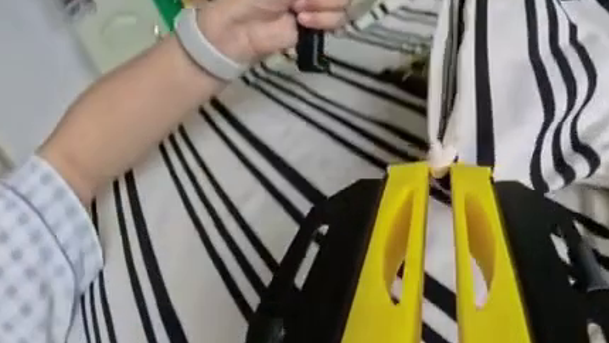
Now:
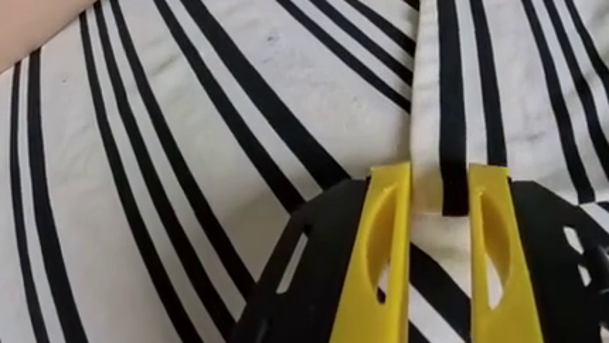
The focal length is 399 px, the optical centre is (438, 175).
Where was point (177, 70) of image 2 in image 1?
[260, 202]
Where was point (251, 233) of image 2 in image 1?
hidden
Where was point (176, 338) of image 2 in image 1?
out of view
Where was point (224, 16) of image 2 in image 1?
[288, 156]
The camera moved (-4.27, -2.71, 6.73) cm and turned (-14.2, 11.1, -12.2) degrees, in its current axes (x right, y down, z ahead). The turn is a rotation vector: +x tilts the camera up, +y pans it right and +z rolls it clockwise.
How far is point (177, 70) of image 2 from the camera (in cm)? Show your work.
Same point in image 1: (260, 202)
Lens distortion: too large to triangulate
Estimated depth ≈ 25.1 cm
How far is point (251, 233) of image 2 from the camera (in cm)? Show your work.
Same point in image 1: hidden, so can't triangulate
Estimated depth ≈ 19.3 cm
